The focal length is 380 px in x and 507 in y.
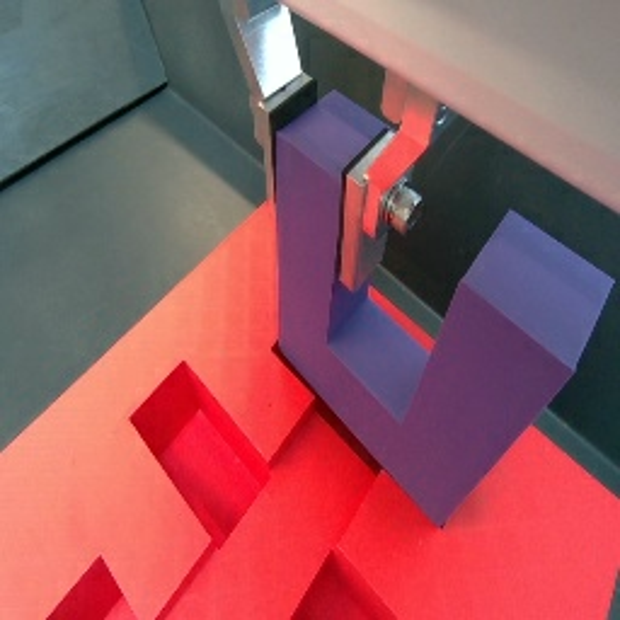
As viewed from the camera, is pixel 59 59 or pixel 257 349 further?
pixel 59 59

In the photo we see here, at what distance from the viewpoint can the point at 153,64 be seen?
1.291ft

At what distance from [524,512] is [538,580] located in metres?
0.020

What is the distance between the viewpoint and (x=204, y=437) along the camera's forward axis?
0.226 metres

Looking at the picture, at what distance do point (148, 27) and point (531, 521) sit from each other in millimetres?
452

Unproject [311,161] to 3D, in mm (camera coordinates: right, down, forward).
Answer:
(3, -36, 123)

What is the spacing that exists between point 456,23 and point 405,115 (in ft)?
0.115

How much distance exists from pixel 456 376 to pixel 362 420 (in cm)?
6.2

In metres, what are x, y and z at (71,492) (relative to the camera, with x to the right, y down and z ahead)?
(-0.103, 0.061, 0.166)

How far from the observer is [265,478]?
0.196 metres

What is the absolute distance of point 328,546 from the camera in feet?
0.554

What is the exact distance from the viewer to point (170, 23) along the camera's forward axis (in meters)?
0.366

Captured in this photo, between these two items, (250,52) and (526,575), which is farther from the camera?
(526,575)

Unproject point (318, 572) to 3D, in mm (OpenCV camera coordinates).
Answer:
(7, 88, 167)

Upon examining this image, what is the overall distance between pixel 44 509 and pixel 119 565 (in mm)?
40

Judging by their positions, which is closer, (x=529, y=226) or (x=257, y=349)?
(x=529, y=226)

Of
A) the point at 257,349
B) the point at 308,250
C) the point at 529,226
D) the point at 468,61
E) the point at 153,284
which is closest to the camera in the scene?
the point at 468,61

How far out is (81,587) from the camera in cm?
15.5

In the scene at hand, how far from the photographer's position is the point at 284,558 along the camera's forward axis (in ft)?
0.545

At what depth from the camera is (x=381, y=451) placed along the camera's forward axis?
0.556 feet

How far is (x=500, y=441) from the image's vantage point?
11.4 cm

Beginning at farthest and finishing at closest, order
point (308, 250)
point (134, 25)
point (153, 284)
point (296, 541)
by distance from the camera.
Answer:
point (134, 25)
point (153, 284)
point (296, 541)
point (308, 250)

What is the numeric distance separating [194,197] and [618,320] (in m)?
0.308
